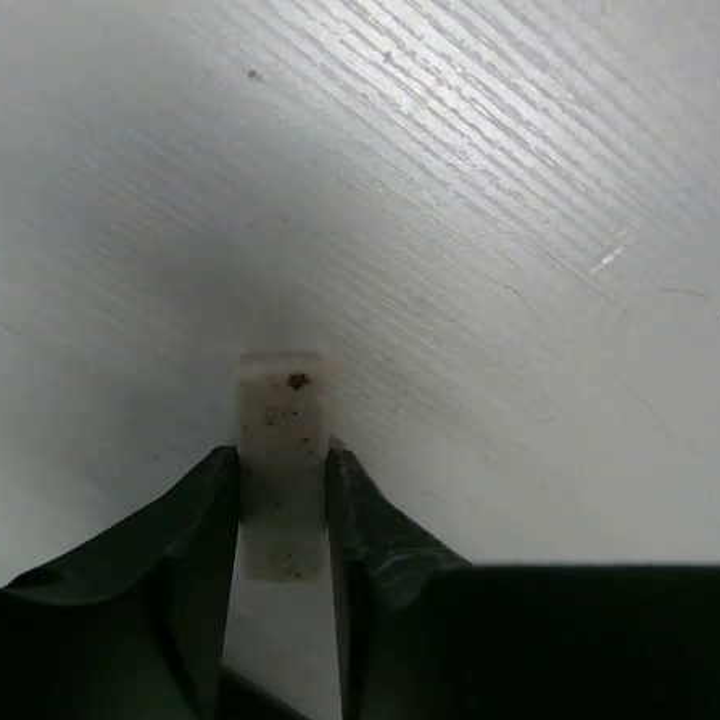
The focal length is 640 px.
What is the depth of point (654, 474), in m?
0.15
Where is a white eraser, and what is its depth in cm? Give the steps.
Position in the image: (282, 406)
Opposite edges: (282, 353), (282, 580)
Apparent size = 580 - 353 = 227 px
Real size ≈ 5.5 cm
Depth = focal length * real size / apparent size = 640 * 5.5 / 227 = 15.5 cm
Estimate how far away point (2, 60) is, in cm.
12.2
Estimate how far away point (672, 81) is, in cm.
12.2
